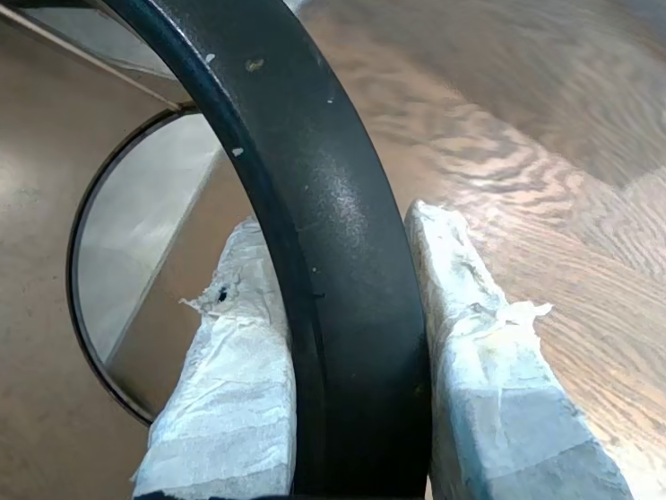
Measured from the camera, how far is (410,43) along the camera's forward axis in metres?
0.76

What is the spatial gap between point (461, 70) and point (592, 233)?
265 mm

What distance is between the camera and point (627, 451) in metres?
0.72

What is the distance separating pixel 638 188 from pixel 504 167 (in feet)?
0.56

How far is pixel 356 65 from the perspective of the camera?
75.9 cm

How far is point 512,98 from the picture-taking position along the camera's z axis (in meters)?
0.76

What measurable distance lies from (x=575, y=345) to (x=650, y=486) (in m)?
0.19

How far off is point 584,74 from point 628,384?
1.311 feet

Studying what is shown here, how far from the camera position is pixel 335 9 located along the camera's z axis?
777 mm

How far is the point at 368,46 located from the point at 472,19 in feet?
0.46

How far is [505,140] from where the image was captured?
0.75 metres

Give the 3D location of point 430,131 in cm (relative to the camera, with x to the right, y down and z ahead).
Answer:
(12.3, -15.0, 74.6)

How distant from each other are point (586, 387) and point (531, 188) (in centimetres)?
25.9

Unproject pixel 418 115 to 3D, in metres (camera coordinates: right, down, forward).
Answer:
(0.107, -0.171, 0.749)

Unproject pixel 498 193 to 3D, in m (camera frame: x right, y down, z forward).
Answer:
(0.208, -0.071, 0.744)

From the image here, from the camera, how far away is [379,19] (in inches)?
30.27

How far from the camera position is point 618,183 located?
75.1 cm

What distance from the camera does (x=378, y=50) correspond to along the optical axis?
763 mm
